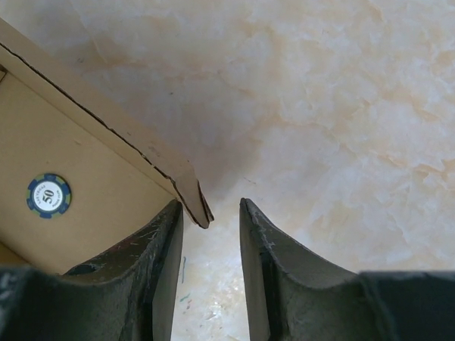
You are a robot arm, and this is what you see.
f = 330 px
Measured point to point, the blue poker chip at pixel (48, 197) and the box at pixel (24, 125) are 0.069 meters apart.
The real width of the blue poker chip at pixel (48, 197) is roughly 0.041 meters.
